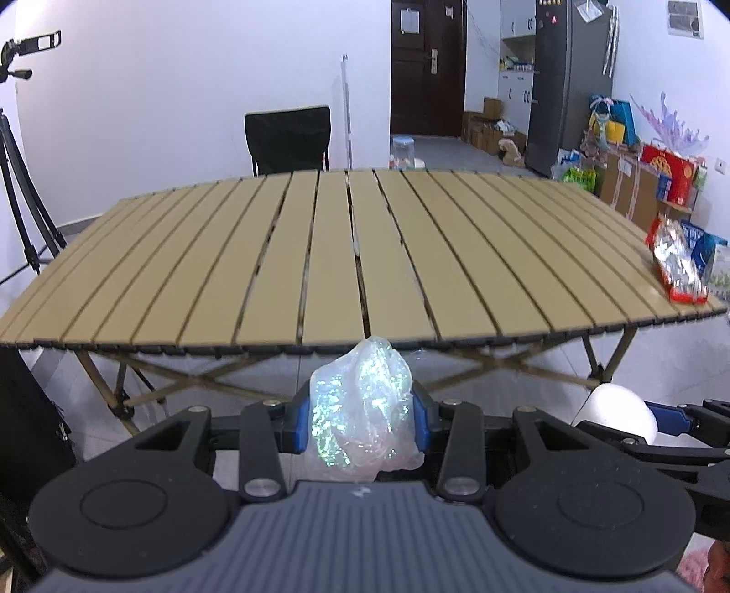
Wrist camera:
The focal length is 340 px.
| the slatted tan table at (320, 256) distance from lens | 15.9 inches |
| the spot at pixel (629, 251) distance from the spot at pixel (272, 67) | 70.8 inches |
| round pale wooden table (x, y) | No round pale wooden table in view |
| grey fridge pixel | (570, 82) |
| black chair pixel | (288, 139) |
